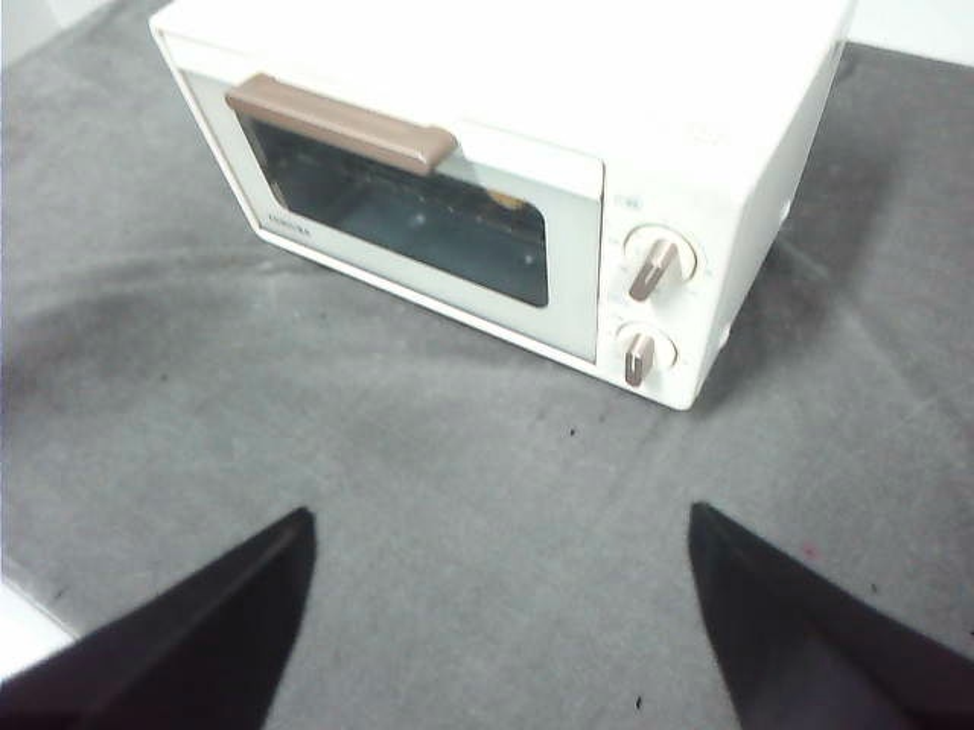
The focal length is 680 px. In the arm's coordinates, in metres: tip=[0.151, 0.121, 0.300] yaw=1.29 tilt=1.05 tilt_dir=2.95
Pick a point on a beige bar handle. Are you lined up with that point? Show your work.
Beige bar handle: at (414, 148)
Going straight down, the gripper lands: below the image
Error right in the image ≈ -0.057 m
Error up in the image ≈ 0.245 m
Image right, in the arm's axes = (cos(yaw), sin(yaw)) = (cos(1.29), sin(1.29)) = (0.277, 0.961)
Image up, in the arm's axes = (-sin(yaw), cos(yaw)) = (-0.961, 0.277)
Move = error right × image right + error up × image up = -0.057 × (0.277, 0.961) + 0.245 × (-0.961, 0.277) = (-0.251, 0.013) m
Target = tip + move = (0.151, 0.121) + (-0.251, 0.013) = (-0.100, 0.134) m
Length of the move = √((-0.251)² + 0.013²) = 0.251 m
Lined up (within 0.02 m)? 0.251 ≥ 0.02, so no
